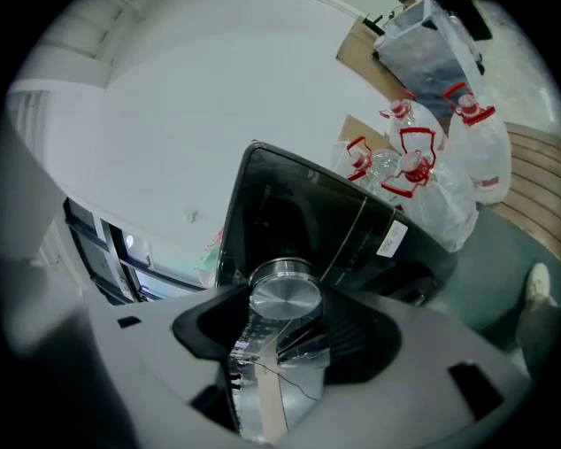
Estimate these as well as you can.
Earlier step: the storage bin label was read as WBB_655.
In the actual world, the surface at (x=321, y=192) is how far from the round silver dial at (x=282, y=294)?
They're about 7.9 centimetres apart.
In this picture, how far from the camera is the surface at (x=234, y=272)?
Somewhere near 10.7 centimetres.
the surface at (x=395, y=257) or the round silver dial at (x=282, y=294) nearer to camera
The round silver dial at (x=282, y=294) is closest.
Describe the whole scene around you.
The wide-angle view appears tilted and shows an indoor room with a white wall and a dark-framed window or glass opening on the left. Your black gripper fingers are on either side of a round silver metal piece, with a glossy dark panel behind it. Clear plastic jugs with red caps and handles stand to the right, and a light-coloured shoe is visible at the right edge.
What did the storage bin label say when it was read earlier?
WBB_655
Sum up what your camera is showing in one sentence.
A round silver metal piece sits between your black gripper fingers, in front of a dark panel with a white label, with large clear plastic jugs with red handles nearby.
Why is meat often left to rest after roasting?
Resting helps the meat keep more of its juices when it is cut.
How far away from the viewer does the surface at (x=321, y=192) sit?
Approximately 8.7 centimetres.
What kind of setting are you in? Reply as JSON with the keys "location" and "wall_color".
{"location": "indoor room", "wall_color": "white"}
